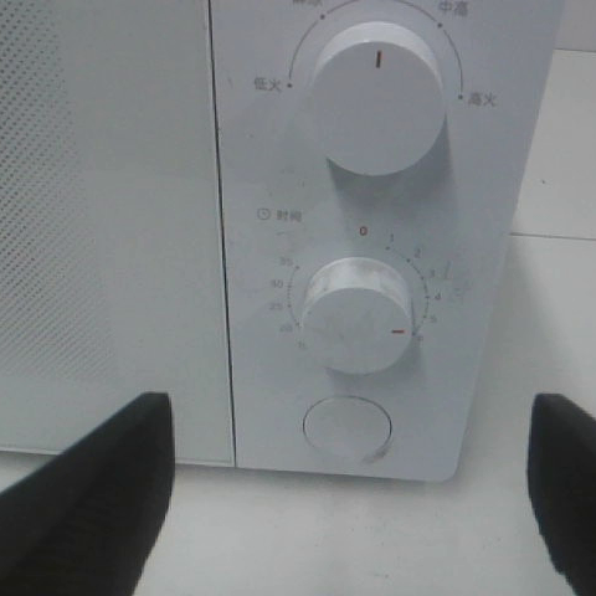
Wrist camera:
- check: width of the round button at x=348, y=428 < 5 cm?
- yes
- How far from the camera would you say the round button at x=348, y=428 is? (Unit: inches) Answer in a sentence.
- Measured from the camera, the round button at x=348, y=428 is 9.9 in away.
